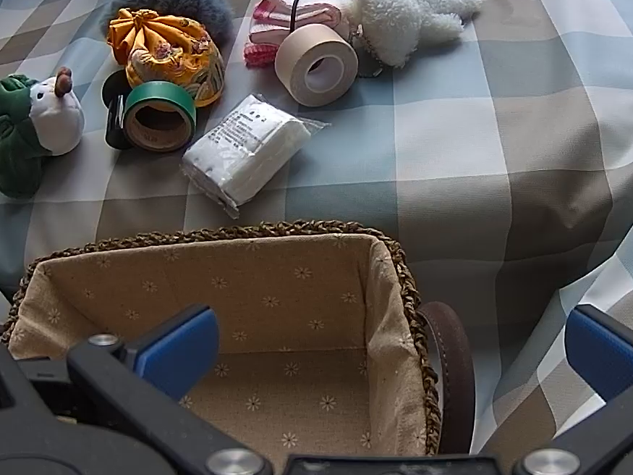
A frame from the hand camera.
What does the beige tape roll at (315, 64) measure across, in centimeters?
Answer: Maybe 4.6 cm.
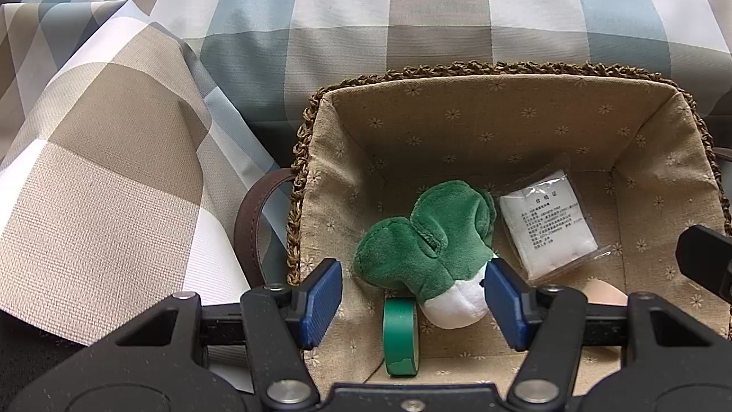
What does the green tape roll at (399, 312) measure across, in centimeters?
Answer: Maybe 2.0 cm.
